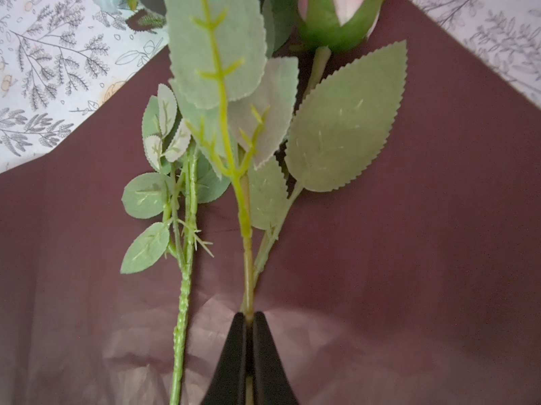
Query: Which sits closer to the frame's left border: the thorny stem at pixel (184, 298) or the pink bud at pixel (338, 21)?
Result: the thorny stem
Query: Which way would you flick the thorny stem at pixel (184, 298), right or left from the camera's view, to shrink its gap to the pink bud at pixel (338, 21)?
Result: right
